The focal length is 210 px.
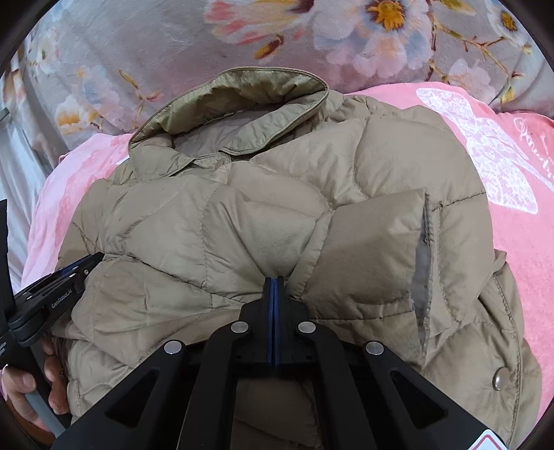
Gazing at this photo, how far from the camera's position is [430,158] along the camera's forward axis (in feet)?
0.340

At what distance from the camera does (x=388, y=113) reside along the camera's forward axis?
157 mm

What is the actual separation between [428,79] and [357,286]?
43.3 centimetres

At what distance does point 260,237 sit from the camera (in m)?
0.110

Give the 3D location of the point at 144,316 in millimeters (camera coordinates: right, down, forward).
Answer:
(-77, 49, 100)

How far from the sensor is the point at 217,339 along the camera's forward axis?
6.7cm

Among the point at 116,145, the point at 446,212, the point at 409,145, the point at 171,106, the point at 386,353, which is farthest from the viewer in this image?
the point at 116,145

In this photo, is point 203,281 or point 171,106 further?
point 171,106

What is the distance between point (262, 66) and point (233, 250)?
1.021 ft

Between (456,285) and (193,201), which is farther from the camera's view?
(193,201)

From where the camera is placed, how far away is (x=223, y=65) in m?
0.261

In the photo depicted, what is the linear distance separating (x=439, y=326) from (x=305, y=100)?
0.193m

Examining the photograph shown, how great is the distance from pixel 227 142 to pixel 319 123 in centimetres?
10.1

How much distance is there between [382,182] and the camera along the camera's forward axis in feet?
0.356

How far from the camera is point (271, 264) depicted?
0.111 metres

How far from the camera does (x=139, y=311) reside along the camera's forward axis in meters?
0.101

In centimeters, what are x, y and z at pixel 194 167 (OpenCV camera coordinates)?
(-9.0, -7.1, 21.1)
